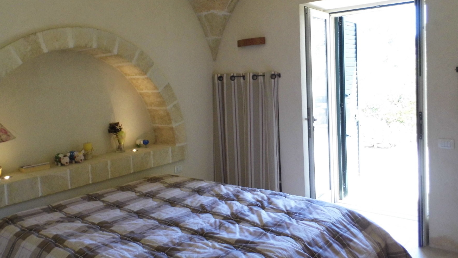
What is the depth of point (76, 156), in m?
3.626
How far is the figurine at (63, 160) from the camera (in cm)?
358.4
